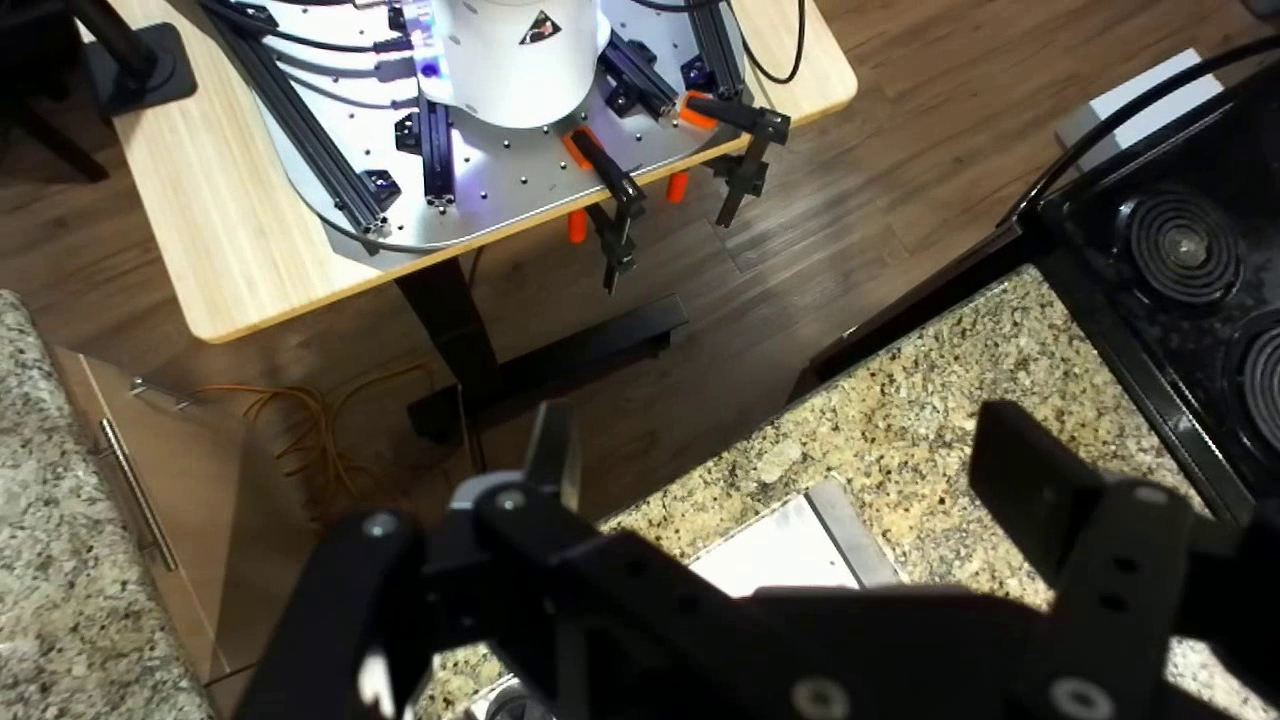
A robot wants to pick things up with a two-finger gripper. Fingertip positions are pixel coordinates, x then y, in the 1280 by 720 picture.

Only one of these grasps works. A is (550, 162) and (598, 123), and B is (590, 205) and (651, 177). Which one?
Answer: B

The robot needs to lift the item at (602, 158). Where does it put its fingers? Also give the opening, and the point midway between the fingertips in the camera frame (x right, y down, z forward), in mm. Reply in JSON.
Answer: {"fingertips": [[588, 184], [623, 162]], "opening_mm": 39, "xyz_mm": [-36, -175, 680]}

